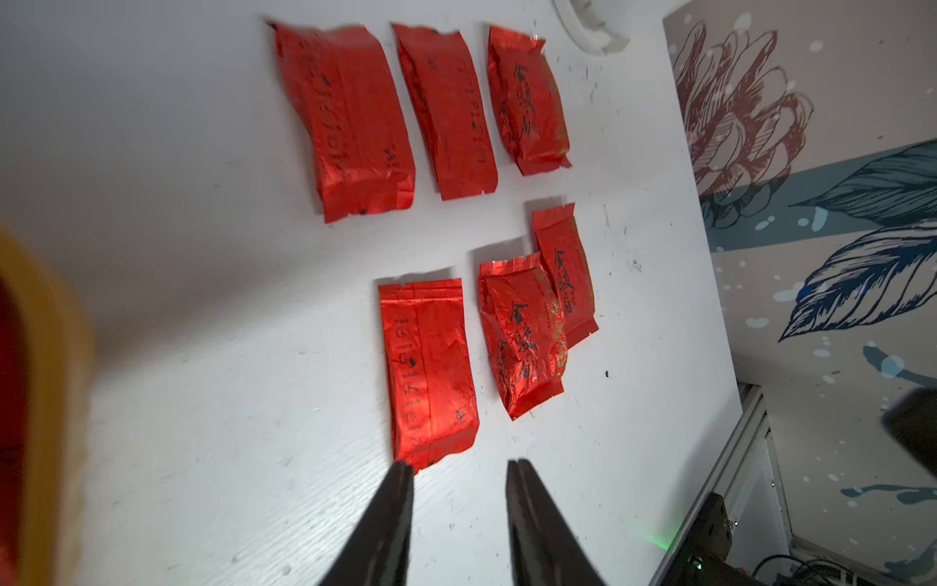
Relative to my fingers, the red foil tea bag at (434, 411) is on my left.
The axial distance from the jaws to the red foil tea bag at (434, 411) is 7.8 cm.
